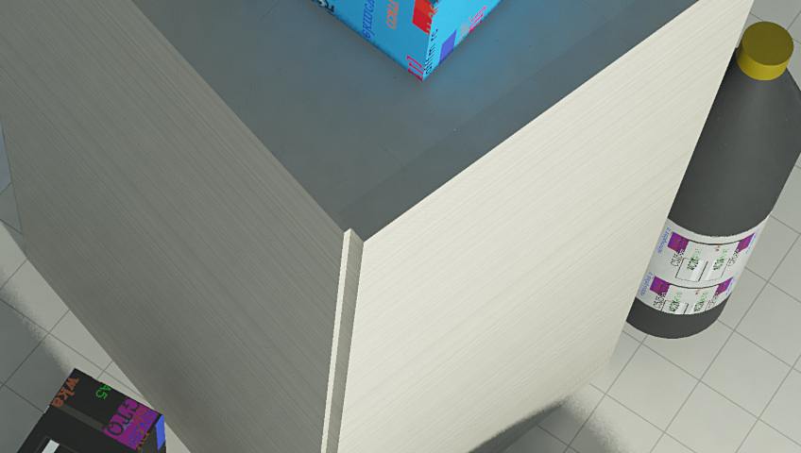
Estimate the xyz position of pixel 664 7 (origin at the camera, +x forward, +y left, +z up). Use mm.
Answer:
(959, -122, 101)

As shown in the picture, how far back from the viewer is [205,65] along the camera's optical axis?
0.927 metres

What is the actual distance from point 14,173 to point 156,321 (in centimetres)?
15.1

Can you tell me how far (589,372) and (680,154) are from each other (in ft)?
0.951

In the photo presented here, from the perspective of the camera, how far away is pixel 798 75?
1.547m

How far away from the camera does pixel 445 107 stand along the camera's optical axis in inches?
36.47

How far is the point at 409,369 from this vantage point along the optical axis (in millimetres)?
1087

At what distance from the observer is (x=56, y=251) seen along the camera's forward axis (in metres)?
1.348

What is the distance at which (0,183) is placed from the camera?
2.425 metres

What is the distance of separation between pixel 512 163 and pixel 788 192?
595 mm

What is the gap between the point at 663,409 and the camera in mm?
1414

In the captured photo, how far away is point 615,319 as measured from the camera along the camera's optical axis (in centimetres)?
133.0

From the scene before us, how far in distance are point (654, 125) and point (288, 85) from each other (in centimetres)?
22.7

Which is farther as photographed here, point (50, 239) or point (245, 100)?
point (50, 239)

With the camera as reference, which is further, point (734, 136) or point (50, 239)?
point (50, 239)

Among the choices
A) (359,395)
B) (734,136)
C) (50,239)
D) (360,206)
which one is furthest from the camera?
(50,239)

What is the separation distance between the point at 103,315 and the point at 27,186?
10.1cm

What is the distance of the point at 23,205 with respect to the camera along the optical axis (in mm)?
1347

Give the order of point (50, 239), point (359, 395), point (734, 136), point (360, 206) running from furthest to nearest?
point (50, 239) > point (734, 136) > point (359, 395) > point (360, 206)

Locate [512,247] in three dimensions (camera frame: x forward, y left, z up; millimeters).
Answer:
(1051, -57, -11)

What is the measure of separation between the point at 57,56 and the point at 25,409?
368mm

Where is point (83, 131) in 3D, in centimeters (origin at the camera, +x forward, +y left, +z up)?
(113.0, 17.2, 5.2)
